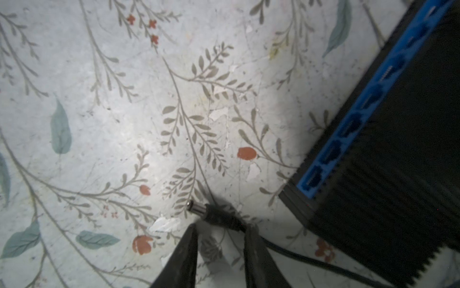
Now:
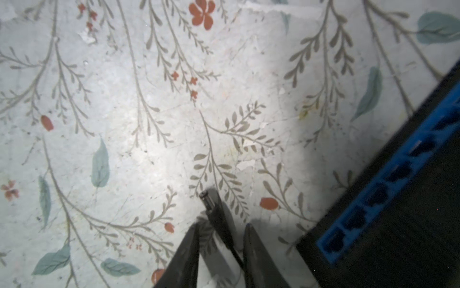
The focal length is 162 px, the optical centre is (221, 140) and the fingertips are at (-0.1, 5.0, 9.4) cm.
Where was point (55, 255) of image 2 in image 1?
[23, 234]
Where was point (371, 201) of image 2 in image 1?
[346, 132]
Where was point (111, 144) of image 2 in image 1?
[69, 104]
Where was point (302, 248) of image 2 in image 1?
[284, 195]
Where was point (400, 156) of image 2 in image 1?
[372, 84]
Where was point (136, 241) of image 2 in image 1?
[111, 209]
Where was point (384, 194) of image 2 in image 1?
[357, 121]
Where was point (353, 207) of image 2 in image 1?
[330, 143]
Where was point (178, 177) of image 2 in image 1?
[147, 134]
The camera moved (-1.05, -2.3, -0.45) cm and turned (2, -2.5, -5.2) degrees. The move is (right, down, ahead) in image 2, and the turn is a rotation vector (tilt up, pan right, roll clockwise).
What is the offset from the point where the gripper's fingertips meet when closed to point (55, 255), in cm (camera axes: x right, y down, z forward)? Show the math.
Match in image 1: (23, 234)
Lens distortion: small
With the camera's turn undone = (23, 234) rotated by (-2, 2.5, 5.2) degrees = (29, 219)
Shift in y = 219 - 255 = -36 px
Pixels from centre = 219 - 140 = 79 px
Depth = (focal length * move down - pixels from centre * move ahead) / shift = (162 * (-2.3) - 79 * (-0.45)) / (-36) = (-372.6 - (-35.55)) / (-36) = -337.05 / (-36) = 9.4 cm
Right of the camera: about -9.6 cm
Down from the camera: about 6.2 cm
From the fingertips = (right, down, depth) - fingertips = (-9.6, 6.2, 9.4) - (-0.1, 5.0, 9.4) = (-9.5, 1.2, 0.0) cm
Would closing now pinch that exact spot? no
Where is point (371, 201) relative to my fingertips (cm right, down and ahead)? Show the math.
Match in image 1: (346, 132)
Lens distortion: small
With the camera's turn undone = (346, 132) rotated by (-2, 2.5, 5.2) degrees = (358, 150)
Shift in y = 150 - 201 = -51 px
Pixels from centre = 150 - 140 = 10 px
Depth = (focal length * move down - pixels from centre * move ahead) / shift = (162 * (-2.3) - 10 * (-0.45)) / (-51) = (-372.6 - (-4.5)) / (-51) = -368.1 / (-51) = 7.2 cm
Right of the camera = (x - centre x) * depth / focal length = (371 - 221) * 7.2 / 162 = 6.7 cm
Down from the camera = (y - centre y) * depth / focal length = (201 - 140) * 7.2 / 162 = 2.7 cm
From the fingertips = (right, down, depth) - fingertips = (6.7, 2.7, 7.2) - (-0.1, 5.0, 9.4) = (6.8, -2.3, -2.2) cm
Would closing now pinch that exact spot? no
